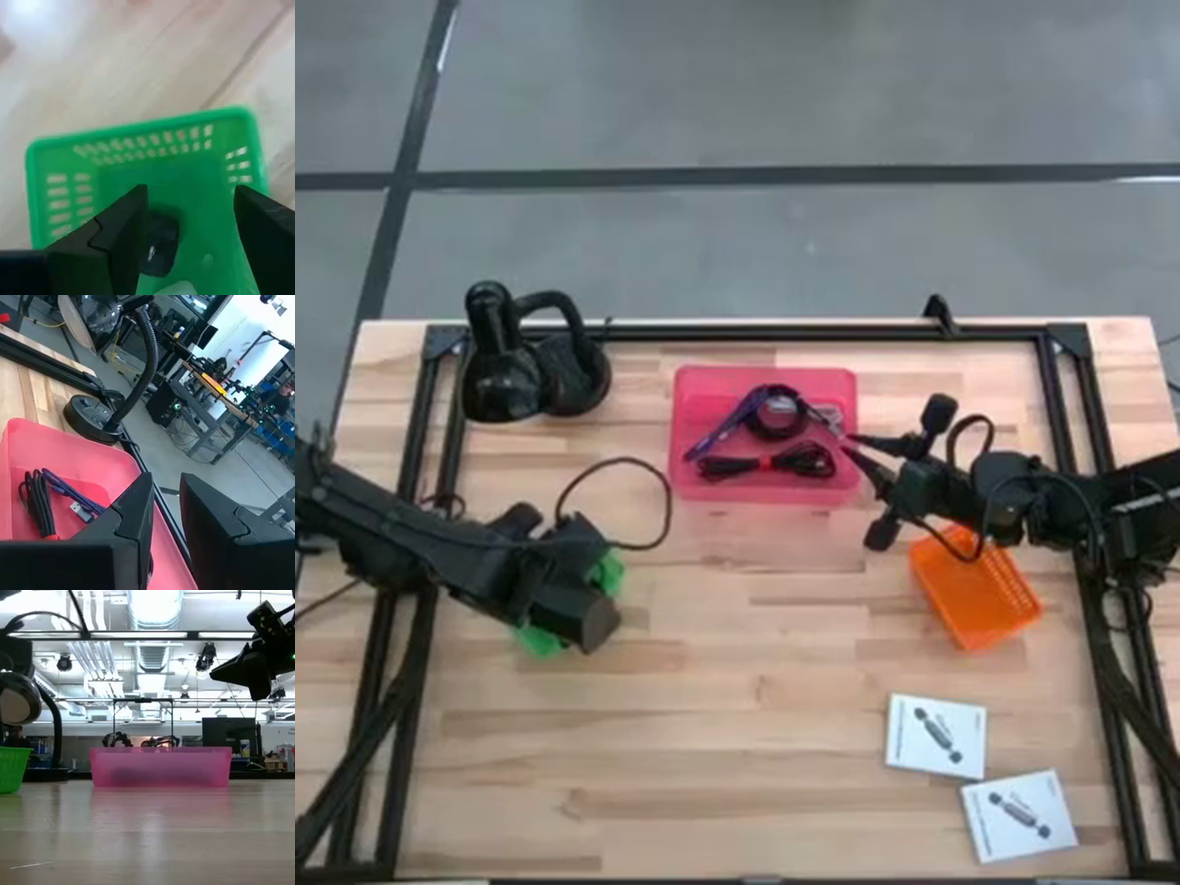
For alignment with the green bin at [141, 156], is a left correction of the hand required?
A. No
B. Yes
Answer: B.
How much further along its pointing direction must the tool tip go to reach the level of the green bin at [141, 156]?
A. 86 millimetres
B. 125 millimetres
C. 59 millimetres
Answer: C.
